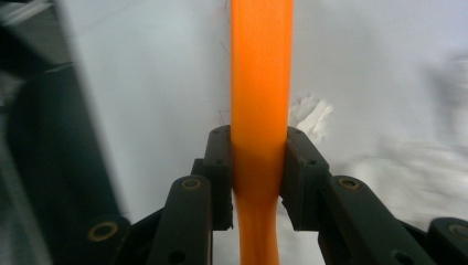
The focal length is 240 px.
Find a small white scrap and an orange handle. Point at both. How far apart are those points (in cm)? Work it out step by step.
Small white scrap: pixel (310, 110), depth ~ 16.1 cm
Orange handle: pixel (262, 17), depth ~ 7.9 cm
Difference across the image ~ 4.9 cm
Depth difference = 16.1 - 7.9 = 8.2 cm
Total distance = sqrt(difference across the image**2 + depth difference**2) = sqrt(4.9**2 + 8.2**2) = 9.6 cm
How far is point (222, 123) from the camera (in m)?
0.170
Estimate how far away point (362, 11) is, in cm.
16.3
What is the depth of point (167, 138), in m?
0.175
